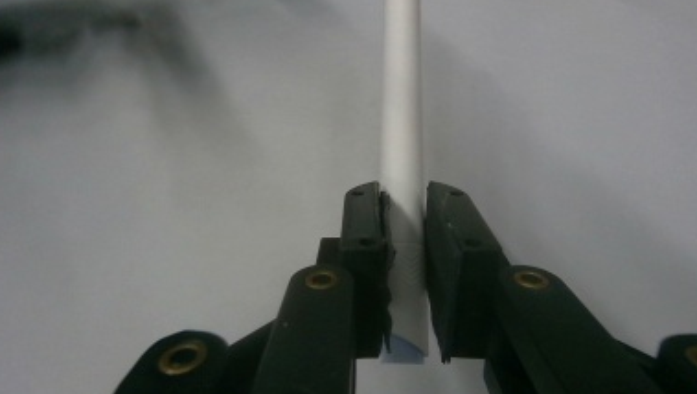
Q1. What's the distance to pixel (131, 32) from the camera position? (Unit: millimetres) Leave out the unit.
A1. 281

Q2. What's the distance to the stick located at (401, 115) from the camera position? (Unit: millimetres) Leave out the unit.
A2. 94

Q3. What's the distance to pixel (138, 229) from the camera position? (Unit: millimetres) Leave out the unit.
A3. 187

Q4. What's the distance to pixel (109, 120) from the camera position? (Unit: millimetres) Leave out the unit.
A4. 234

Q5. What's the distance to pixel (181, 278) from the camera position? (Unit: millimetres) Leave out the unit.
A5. 168

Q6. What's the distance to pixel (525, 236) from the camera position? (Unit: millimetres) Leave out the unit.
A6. 144

